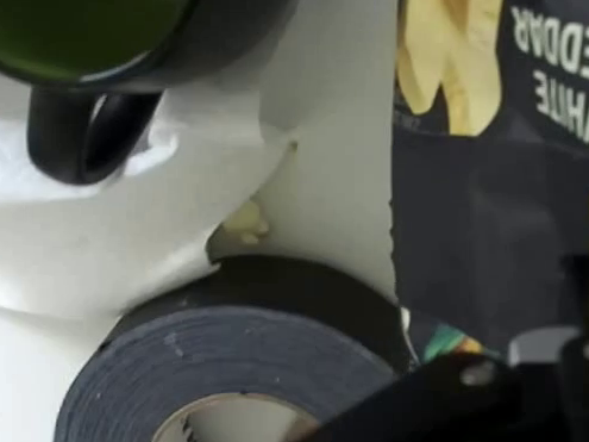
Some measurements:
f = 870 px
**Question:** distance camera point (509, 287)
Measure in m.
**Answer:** 0.172

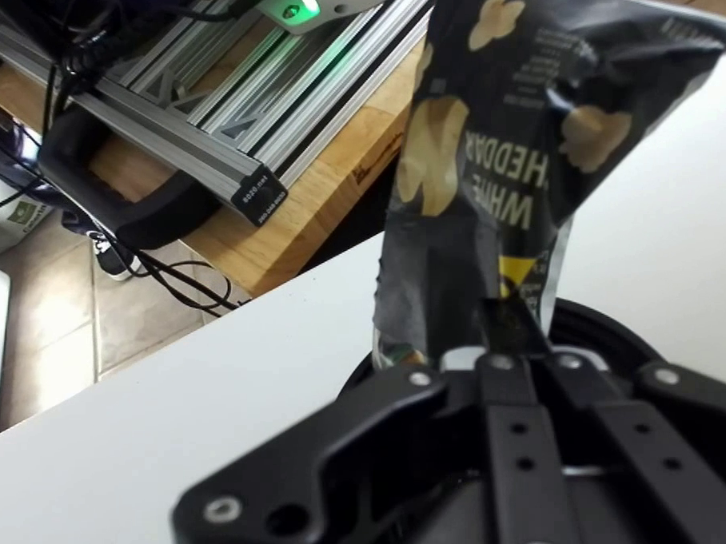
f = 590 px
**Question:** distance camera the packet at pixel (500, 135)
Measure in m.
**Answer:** 0.157

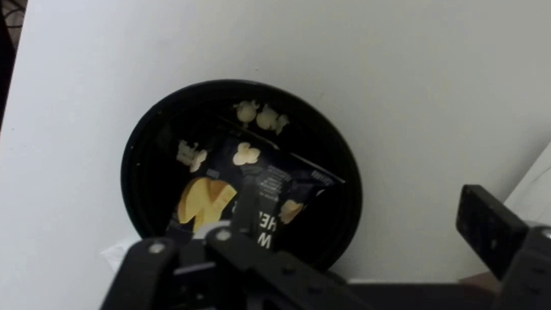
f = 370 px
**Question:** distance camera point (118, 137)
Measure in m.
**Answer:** 0.330

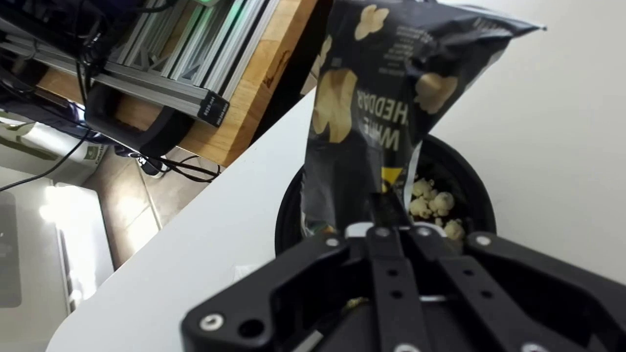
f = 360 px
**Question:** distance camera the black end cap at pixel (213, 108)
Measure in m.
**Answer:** 0.462

